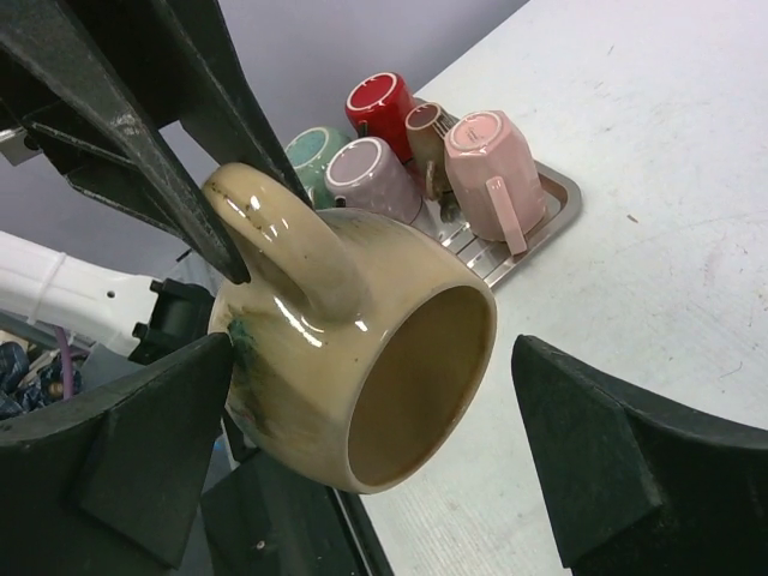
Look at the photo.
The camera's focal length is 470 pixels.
The brown mug at x=426, y=133 lies roughly 39.6 centimeters from the fingertips.
Compared with the jaws, the pink mug at x=491, y=168 is off to the right.
For the fingertips to be even with the pink mug at x=491, y=168, the arm must advance 26.1 centimeters.
The forward distance from the fingertips along the gripper's axis to the lilac mug at x=373, y=179 is 32.7 centimeters.
